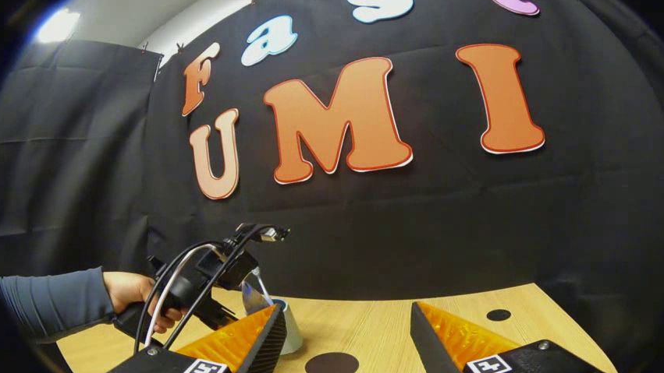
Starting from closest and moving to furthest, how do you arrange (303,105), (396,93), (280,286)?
1. (396,93)
2. (303,105)
3. (280,286)

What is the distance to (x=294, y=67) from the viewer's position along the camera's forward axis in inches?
24.54

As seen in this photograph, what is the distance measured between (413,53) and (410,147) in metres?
0.265

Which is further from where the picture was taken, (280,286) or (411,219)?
(280,286)

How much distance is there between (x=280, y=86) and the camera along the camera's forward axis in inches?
25.07

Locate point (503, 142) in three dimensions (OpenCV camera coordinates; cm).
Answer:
(35.1, -10.8, 41.9)

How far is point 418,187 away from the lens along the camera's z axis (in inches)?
19.99

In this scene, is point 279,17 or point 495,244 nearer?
point 495,244

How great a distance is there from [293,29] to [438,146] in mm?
598

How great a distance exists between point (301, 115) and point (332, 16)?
374 millimetres

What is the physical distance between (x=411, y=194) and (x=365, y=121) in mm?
209

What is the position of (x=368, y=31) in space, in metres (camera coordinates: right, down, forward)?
(0.089, -0.463, 0.528)

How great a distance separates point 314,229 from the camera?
627mm

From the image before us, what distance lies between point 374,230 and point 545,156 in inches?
17.35

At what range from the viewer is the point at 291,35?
63.4 cm

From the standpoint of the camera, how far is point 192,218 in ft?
2.864

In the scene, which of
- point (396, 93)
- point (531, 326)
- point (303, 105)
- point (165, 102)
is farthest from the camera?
point (165, 102)

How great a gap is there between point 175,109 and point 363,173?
90.6cm

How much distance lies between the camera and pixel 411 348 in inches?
12.83

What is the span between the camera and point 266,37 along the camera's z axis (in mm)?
679

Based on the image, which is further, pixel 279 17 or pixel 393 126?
pixel 279 17

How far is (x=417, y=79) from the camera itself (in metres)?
0.486

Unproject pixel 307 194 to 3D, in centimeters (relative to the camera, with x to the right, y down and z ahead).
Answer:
(-6.3, 2.2, 62.6)
